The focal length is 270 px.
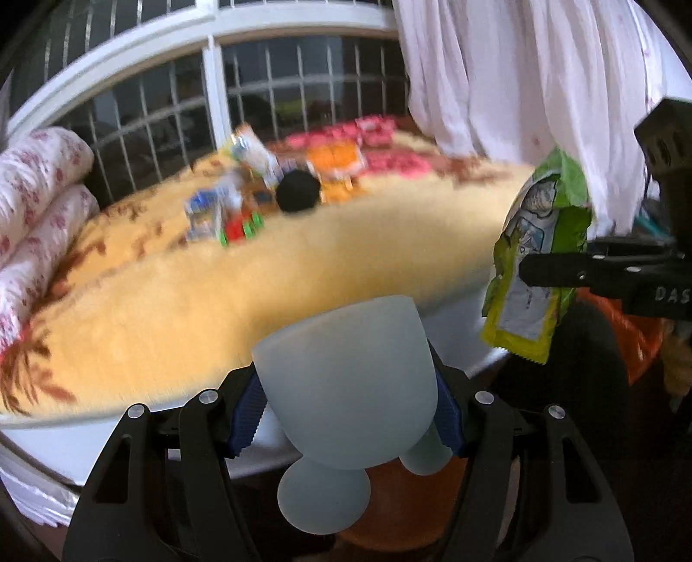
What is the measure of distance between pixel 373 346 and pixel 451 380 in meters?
0.036

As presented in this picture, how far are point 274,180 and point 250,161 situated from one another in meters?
0.051

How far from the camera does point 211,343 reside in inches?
7.06

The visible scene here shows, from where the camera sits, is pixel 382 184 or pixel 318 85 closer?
pixel 382 184

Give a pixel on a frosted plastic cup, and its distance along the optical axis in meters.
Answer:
(346, 389), 0.063 meters

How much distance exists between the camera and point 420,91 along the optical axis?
1.973 feet

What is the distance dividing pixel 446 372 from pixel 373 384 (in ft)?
0.118

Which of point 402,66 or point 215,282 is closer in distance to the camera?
point 215,282

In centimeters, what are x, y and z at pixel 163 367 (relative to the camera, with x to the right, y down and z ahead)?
(-14.5, 6.8, 16.5)

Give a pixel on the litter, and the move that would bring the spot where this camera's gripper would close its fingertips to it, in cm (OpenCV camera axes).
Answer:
(268,195), offset (-11.0, -15.5, 21.9)

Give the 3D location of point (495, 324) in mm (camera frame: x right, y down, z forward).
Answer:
(92, 27, 146)

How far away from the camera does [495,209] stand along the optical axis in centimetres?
30.2

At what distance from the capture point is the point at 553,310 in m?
0.115

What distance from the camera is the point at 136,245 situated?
1.066 ft

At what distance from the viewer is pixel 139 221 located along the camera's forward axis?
1.275ft

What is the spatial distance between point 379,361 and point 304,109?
0.983 m

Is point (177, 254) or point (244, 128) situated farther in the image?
point (244, 128)

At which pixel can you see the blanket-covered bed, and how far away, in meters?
[216,294], 0.204 meters

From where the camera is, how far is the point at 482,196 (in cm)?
33.4

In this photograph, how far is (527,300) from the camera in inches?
5.04
